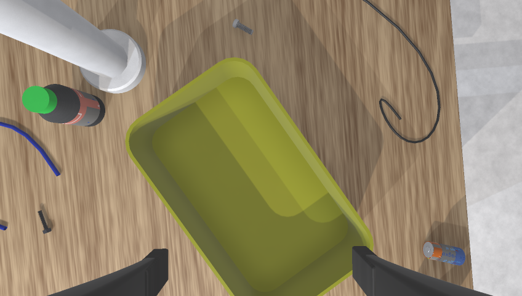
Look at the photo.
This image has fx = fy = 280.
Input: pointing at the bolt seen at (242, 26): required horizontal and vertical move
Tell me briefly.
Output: I'd say 26 mm left and 249 mm up.
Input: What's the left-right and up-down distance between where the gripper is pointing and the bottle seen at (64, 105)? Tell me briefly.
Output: The offset is 237 mm left and 118 mm up.
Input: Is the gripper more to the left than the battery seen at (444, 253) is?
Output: Yes
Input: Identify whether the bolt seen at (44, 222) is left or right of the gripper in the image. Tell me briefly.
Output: The bolt seen at (44, 222)? left.
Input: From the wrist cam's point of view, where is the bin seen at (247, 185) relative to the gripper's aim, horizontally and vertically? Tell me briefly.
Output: 18 mm left and 10 mm up, then it's aligned.
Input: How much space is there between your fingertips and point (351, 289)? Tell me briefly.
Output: approx 354 mm
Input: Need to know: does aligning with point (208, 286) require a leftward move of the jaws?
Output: Yes
